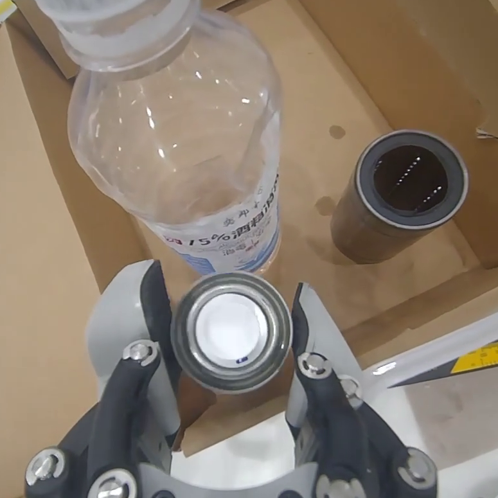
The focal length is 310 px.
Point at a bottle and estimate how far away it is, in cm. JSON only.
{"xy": [177, 98], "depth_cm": 7.1}
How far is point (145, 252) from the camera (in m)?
0.226
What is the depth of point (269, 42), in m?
0.238
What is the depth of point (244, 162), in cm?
8.9
